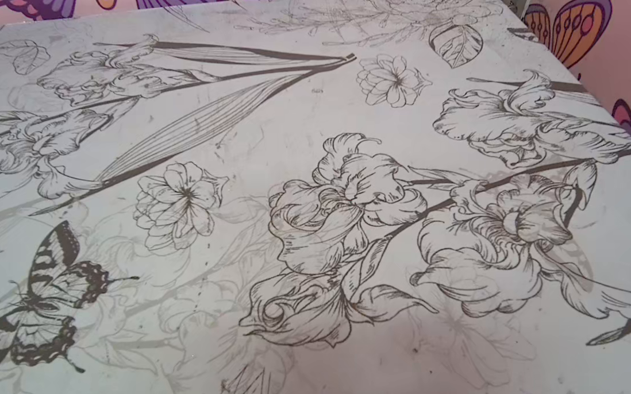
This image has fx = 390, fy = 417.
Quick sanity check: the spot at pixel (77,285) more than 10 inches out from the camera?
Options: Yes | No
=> No
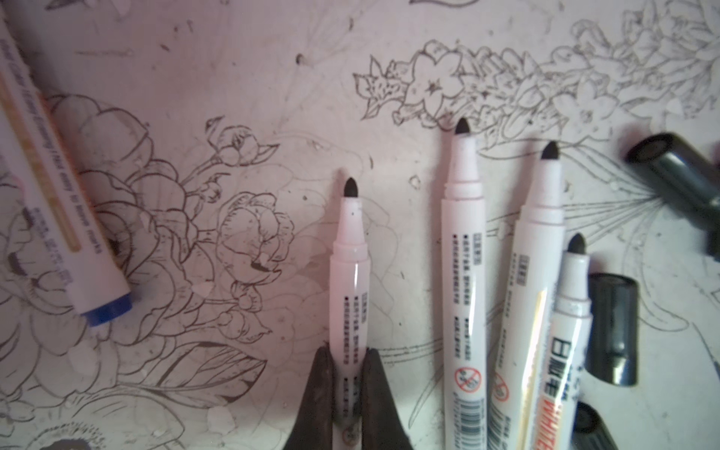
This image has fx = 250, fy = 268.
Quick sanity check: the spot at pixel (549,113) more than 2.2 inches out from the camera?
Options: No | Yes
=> Yes
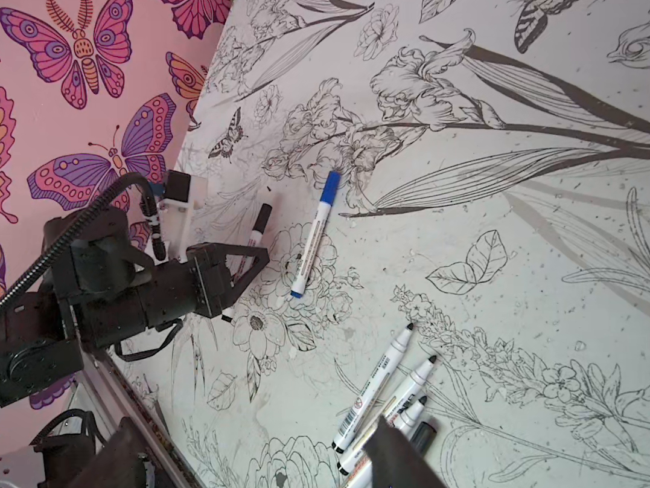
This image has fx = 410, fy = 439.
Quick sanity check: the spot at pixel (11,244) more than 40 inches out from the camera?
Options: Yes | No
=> No
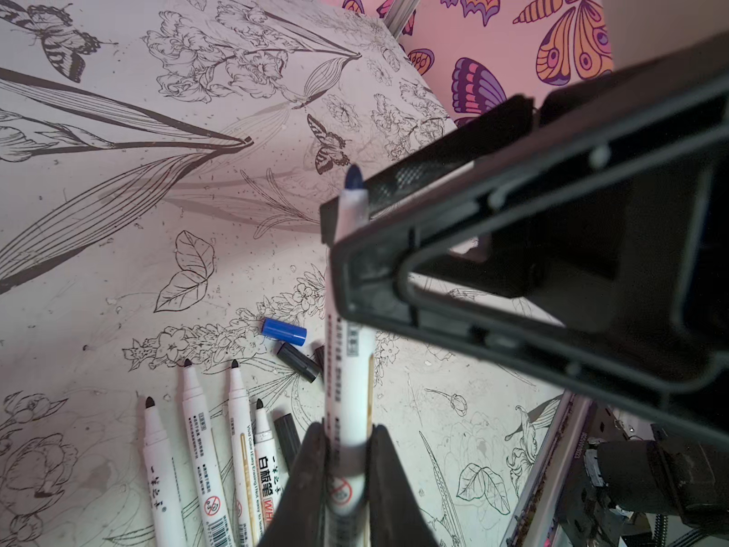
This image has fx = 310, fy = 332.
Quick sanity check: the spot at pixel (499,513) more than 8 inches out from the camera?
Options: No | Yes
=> Yes
